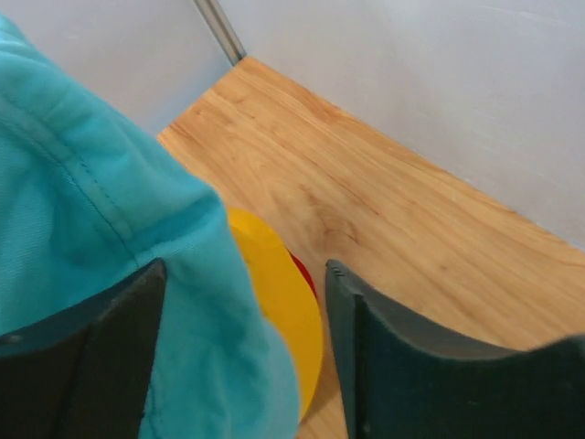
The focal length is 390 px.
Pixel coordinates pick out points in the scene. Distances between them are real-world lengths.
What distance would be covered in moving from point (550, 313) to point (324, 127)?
0.369 m

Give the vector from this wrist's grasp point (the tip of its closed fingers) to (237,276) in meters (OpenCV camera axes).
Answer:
(-0.005, 0.005, 0.010)

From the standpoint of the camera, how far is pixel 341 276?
0.123 m

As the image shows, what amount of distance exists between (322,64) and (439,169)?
212 millimetres

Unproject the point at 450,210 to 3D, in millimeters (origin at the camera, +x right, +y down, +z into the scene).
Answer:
(180, -10, 467)

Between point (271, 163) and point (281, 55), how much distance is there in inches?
7.29

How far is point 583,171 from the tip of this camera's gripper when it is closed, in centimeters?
30.7

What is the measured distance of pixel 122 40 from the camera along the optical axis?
0.651 metres

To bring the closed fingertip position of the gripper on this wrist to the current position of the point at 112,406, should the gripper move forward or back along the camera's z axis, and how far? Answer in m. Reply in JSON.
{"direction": "back", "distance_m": 0.057}

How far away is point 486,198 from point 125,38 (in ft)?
2.013

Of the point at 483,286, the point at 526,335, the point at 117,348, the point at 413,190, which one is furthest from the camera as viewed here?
the point at 413,190

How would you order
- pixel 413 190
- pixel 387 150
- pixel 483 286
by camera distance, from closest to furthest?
pixel 483 286 < pixel 413 190 < pixel 387 150

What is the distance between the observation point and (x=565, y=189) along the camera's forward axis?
13.97 inches

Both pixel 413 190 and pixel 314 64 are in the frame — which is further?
pixel 314 64

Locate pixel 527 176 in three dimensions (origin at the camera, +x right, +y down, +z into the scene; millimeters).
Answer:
(217, -40, 379)

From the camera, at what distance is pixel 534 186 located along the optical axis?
1.258ft

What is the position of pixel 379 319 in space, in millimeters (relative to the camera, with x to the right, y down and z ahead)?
(19, 22, 89)

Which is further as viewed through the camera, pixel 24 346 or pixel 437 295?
pixel 437 295

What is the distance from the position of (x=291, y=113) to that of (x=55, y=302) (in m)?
0.558

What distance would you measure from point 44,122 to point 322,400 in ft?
1.258

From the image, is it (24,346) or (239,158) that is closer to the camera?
(24,346)

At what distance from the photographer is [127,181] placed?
0.446ft

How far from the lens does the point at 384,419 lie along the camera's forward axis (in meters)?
0.080

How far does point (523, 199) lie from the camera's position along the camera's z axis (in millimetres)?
413

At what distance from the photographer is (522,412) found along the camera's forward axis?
45mm

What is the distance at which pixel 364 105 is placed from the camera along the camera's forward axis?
536 millimetres

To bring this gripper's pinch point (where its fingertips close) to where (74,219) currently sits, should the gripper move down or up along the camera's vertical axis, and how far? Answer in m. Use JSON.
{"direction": "up", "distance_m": 0.018}
